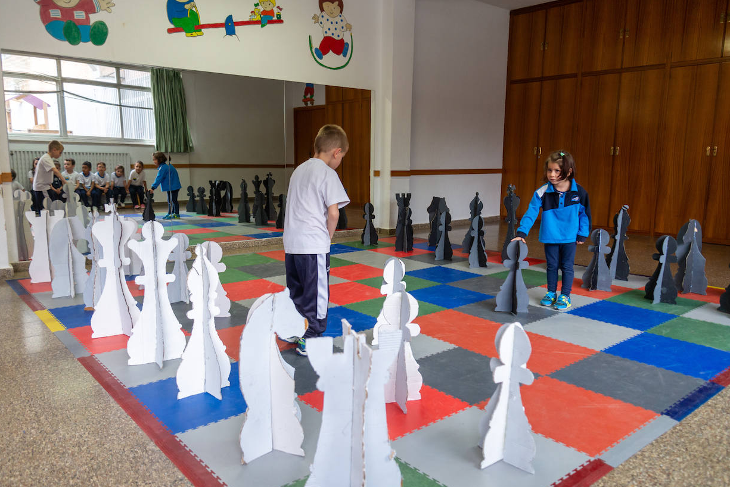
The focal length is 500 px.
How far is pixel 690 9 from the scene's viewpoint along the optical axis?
7.86m

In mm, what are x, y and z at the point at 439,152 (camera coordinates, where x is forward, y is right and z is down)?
(9491, 1409, -1733)

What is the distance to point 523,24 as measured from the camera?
996 cm

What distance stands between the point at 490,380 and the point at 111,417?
2.03 metres

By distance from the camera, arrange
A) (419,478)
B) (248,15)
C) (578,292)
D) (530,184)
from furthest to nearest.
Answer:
(530,184)
(248,15)
(578,292)
(419,478)

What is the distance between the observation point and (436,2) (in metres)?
8.86

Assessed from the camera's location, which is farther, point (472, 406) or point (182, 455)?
point (472, 406)

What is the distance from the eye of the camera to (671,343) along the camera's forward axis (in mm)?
3561

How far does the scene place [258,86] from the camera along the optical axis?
22.7ft

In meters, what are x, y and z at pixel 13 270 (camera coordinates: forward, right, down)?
(5.32, -3.74, 0.29)

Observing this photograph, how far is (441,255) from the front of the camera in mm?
6377

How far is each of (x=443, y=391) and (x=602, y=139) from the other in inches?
308

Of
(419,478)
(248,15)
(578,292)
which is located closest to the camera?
(419,478)

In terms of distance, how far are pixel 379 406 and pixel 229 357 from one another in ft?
5.88

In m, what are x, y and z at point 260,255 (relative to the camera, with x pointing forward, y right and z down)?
(6.57, -1.38, 0.16)

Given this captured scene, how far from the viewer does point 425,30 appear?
28.9ft

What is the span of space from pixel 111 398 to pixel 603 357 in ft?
9.74

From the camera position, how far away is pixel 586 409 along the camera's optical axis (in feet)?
8.56

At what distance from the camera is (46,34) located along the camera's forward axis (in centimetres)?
522

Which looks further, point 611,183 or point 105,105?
point 611,183

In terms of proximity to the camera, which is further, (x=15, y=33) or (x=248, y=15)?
(x=248, y=15)

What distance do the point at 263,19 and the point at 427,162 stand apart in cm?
394

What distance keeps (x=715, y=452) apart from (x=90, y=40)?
253 inches
